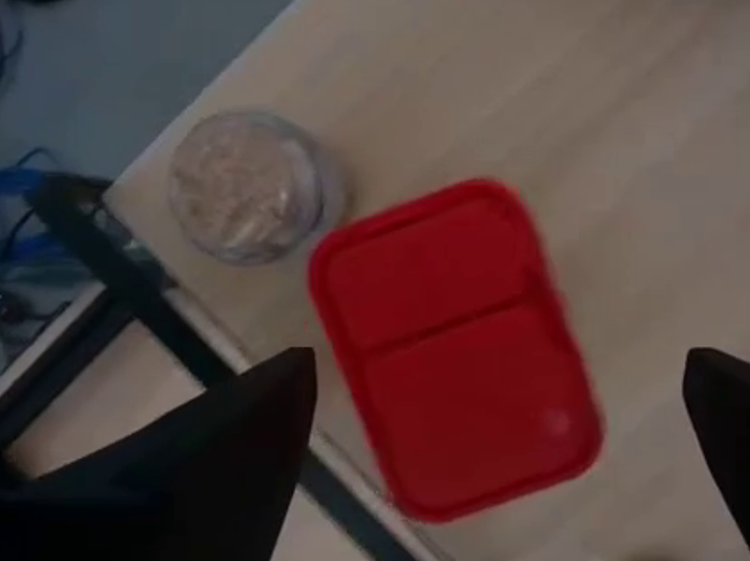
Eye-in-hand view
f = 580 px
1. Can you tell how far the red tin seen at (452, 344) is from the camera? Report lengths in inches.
It's 4.6 inches away.
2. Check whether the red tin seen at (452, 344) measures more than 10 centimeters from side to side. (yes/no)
no
